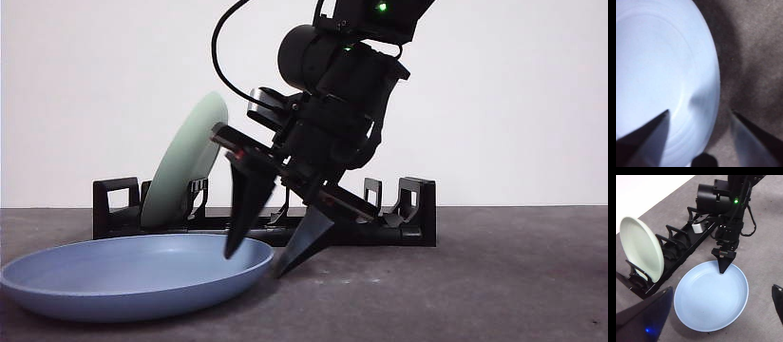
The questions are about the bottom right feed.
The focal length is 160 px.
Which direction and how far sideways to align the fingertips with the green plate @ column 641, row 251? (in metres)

0.25m left, roughly.

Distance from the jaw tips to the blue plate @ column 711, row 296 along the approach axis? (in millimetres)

The blue plate @ column 711, row 296: 248mm.

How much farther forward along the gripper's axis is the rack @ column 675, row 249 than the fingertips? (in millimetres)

It's 399mm.

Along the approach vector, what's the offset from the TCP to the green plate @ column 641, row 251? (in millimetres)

Still 349mm.

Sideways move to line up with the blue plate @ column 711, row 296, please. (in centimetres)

About 3cm left.

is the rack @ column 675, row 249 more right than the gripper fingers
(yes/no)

no

